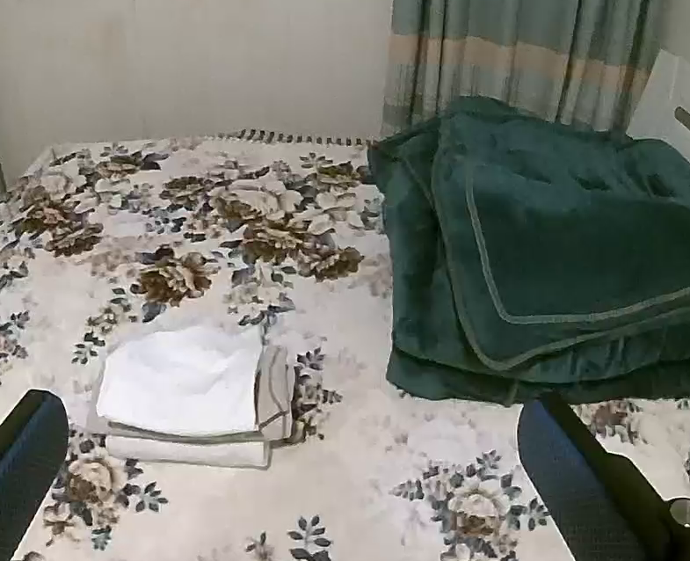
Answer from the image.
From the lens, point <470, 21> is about 1602 mm away.
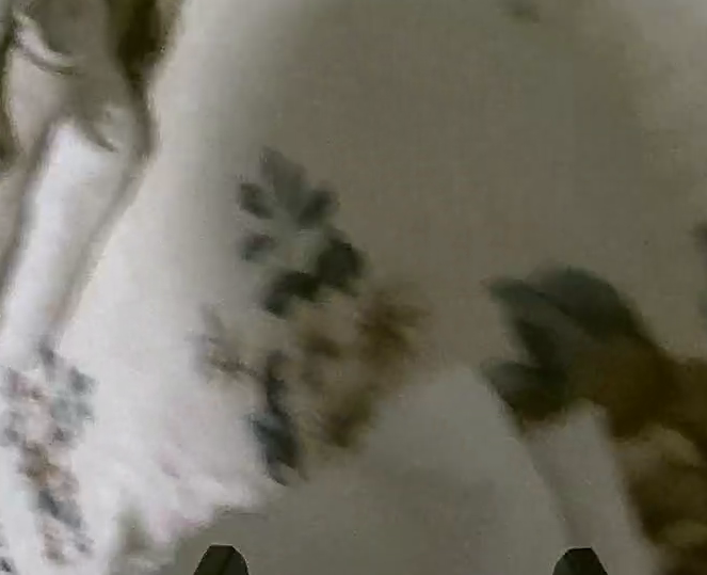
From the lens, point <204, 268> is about 319 mm away.
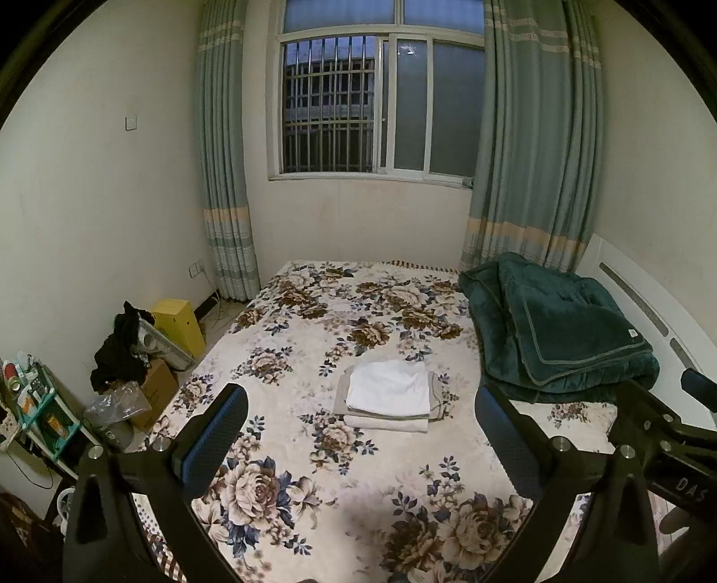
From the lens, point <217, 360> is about 1071 mm away.
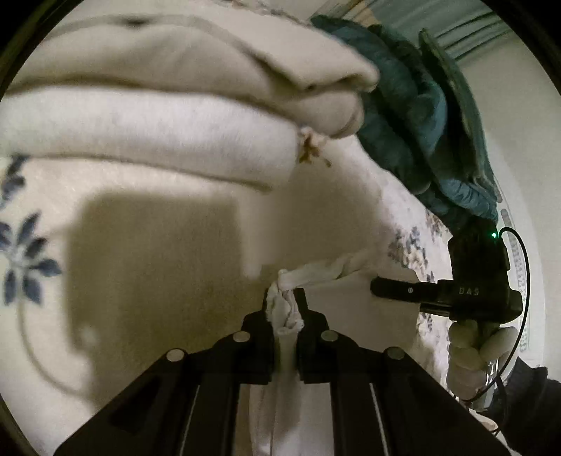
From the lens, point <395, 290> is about 202 mm away.
